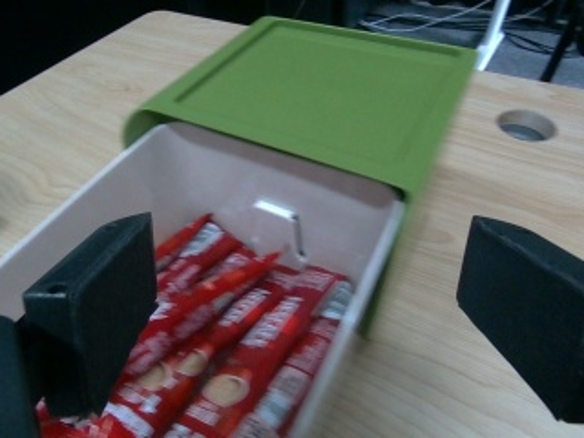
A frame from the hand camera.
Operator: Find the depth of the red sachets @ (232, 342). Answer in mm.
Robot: 176 mm
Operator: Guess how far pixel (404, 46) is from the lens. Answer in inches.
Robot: 9.1 in
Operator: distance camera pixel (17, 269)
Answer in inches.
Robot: 6.1 in
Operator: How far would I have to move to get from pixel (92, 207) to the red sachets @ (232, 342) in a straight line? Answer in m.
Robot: 0.091 m
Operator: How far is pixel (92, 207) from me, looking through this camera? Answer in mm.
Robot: 180 mm
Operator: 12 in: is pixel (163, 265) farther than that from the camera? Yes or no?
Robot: no
